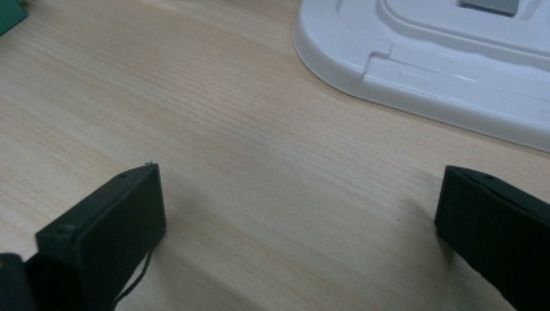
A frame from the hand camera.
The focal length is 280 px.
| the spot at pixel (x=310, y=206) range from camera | 10 cm. |
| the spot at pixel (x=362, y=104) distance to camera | 12 cm. |
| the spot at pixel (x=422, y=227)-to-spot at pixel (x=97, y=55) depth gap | 4 cm. |
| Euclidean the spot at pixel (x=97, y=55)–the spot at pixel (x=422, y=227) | 16 cm. |
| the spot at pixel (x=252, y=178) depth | 10 cm. |
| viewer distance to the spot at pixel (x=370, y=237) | 9 cm. |
